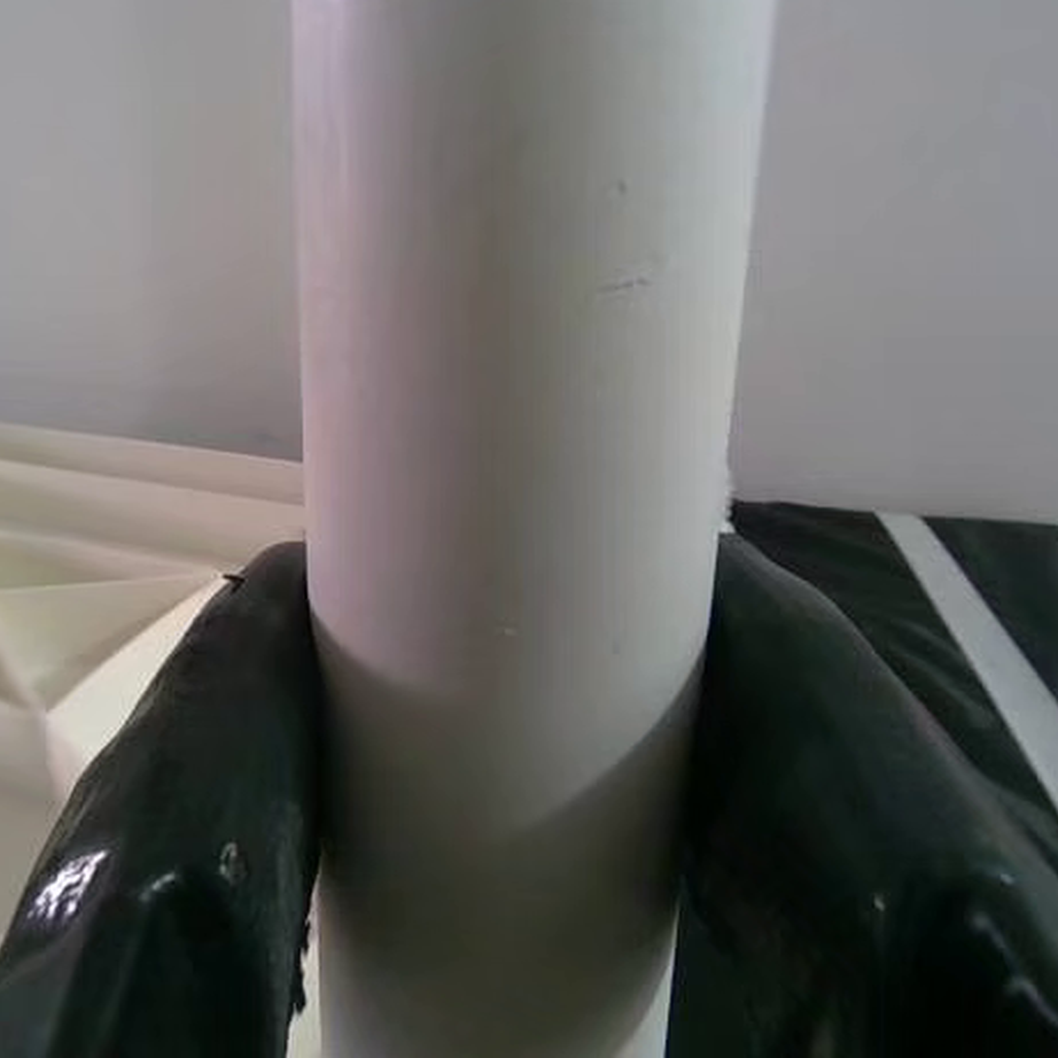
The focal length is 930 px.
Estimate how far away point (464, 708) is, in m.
0.066
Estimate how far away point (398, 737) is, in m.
0.069
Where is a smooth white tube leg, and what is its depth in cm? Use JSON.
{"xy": [529, 129], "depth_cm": 5.7}
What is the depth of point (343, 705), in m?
0.072
